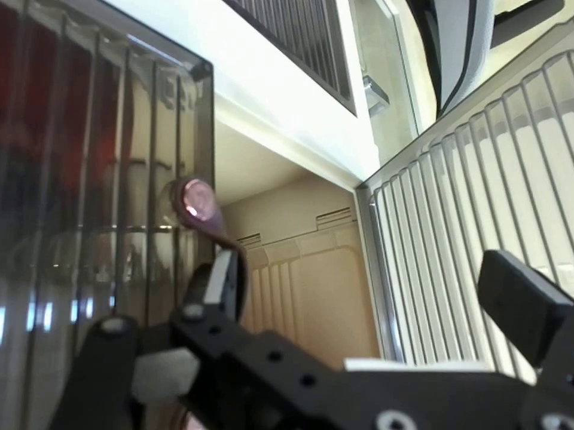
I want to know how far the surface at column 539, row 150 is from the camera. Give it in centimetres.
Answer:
21.2
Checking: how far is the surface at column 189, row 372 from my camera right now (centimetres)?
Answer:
11.3
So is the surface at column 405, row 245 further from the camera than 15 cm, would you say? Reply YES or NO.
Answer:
YES
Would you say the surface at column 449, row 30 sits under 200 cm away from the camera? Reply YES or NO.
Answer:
YES
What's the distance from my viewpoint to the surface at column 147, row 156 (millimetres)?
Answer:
170
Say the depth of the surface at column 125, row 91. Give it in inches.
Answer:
6.7
